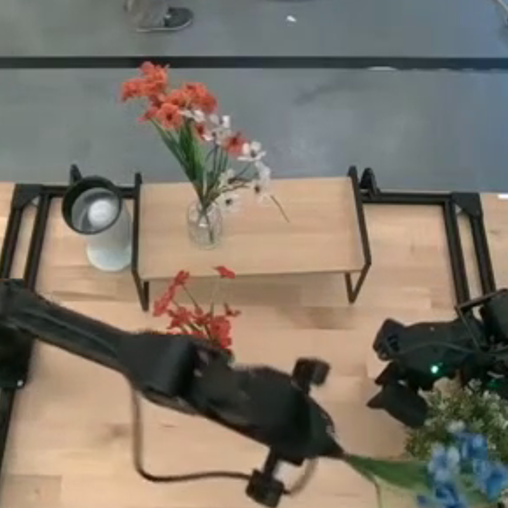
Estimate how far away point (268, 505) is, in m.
0.63
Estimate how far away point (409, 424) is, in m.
0.77
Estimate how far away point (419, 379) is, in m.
0.80
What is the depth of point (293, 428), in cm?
61.0
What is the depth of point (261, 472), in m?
0.66
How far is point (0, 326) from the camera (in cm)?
63.4
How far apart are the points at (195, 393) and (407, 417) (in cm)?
33.5
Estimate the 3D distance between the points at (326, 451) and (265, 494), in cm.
10.2
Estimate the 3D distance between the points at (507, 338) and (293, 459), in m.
0.31
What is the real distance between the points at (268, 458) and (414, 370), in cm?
27.0
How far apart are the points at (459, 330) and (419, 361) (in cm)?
6.4
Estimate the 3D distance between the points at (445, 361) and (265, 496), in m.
0.28
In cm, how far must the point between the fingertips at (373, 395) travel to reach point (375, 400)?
4.7
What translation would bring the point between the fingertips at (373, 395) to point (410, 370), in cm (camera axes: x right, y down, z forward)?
3.2, -5.2, -8.6
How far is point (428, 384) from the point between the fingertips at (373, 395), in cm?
10.8
